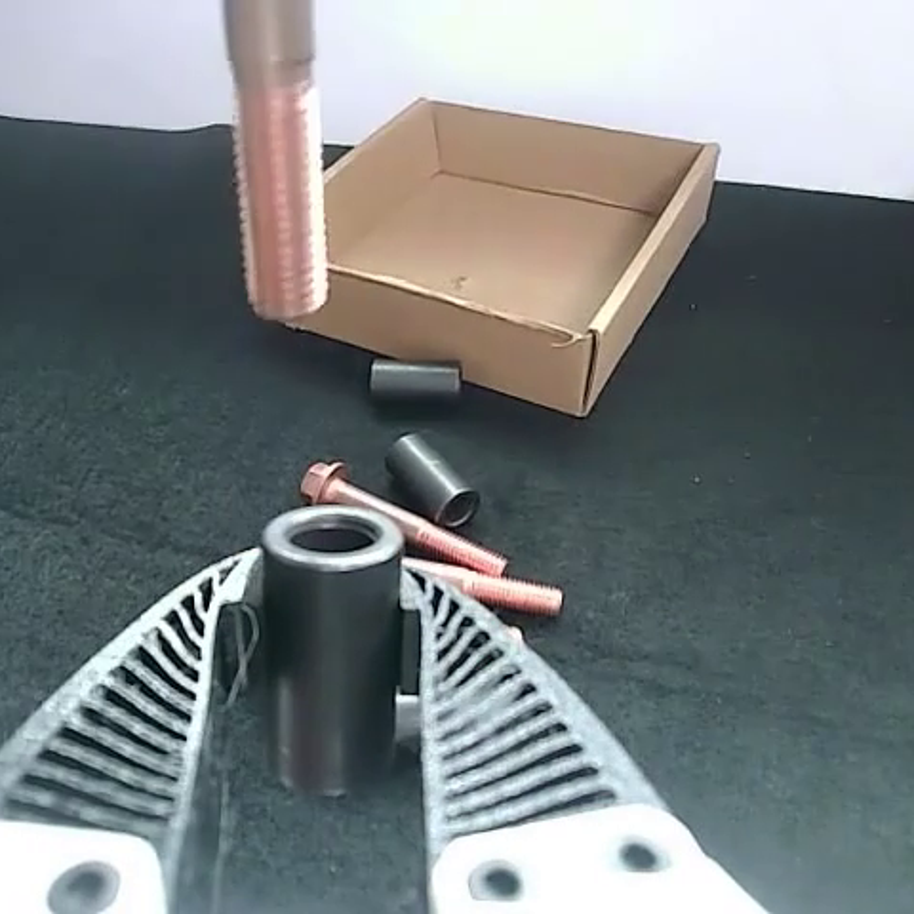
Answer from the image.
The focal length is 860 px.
Find the true width of the dark sleeve at pixel (x=330, y=650). (Unit: cm) Roughly is fine. Tell me briefly.

It measures about 2 centimetres.

Which is farther from the spot the photo was taken from, the dark sleeve at pixel (x=330, y=650) or the open cardboard box at pixel (x=467, y=337)? Tell me briefly.

The open cardboard box sits farther back.

Say how far the open cardboard box at pixel (x=467, y=337) is from the dark sleeve at pixel (x=330, y=650). (Unit: cm) Roughly is fine. Tell me briefly.

Best guess: 23 centimetres.

How long is the dark sleeve at pixel (x=330, y=650) in actual size? (Unit: cm) Roughly is fine. Tell me briefly.

Maybe 4 centimetres.

